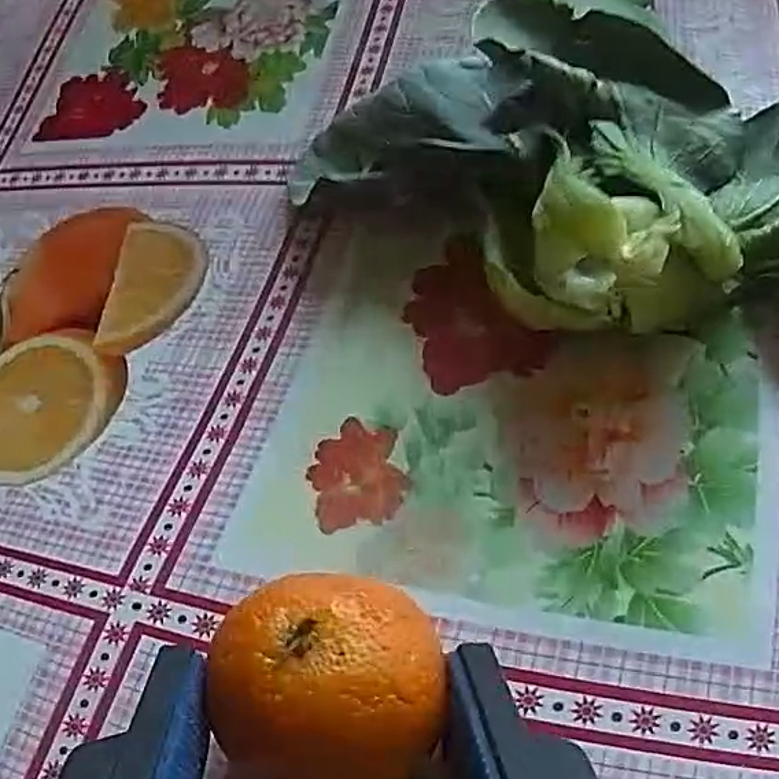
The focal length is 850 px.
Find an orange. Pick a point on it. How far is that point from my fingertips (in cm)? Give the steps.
Where the fingertips would meet: pixel (326, 687), depth ≈ 12.9 cm
Orange: pixel (324, 671), depth ≈ 10.6 cm
Ahead = object depth − fingertip depth = 10.6 − 12.9 = -2.3 cm
Right of the fingertips ≈ 0.0 cm
Down from the fingertips ≈ -0.9 cm
Straight-line distance = √(ahead² + right² + down²) = √((-2.3)² + 0.0² + (-0.9)²) = 2.5 cm
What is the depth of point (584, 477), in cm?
14.7
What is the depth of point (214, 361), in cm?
18.7
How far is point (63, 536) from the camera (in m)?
0.165
